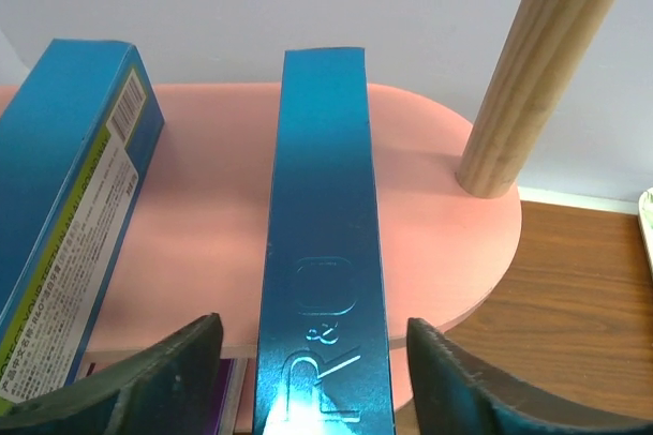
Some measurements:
> Which side of the fingers is the blue carton @ (70,147) on, and how far over?
9.9 cm left
> How far apart are the fingertips and the wooden post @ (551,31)?
13.8 cm
